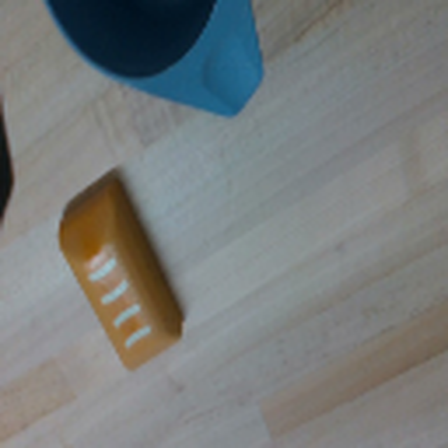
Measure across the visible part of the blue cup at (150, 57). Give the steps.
Actual size ≈ 7.0 cm
Edges: (85, 57), (260, 57)
Size in the image = 260 − 85 = 175 px
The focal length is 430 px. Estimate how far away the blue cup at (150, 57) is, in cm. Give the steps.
Distance = focal length × actual size ÷ size in the image = 430 × 7.0 ÷ 175 = 17.2 cm
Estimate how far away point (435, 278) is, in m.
0.32
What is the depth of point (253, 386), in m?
0.35
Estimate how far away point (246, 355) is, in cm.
33.8
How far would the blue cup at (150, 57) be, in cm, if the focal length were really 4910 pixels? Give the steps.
Distance = focal length × actual size ÷ size in the image = 4910 × 7.0 ÷ 175 = 196.4 cm
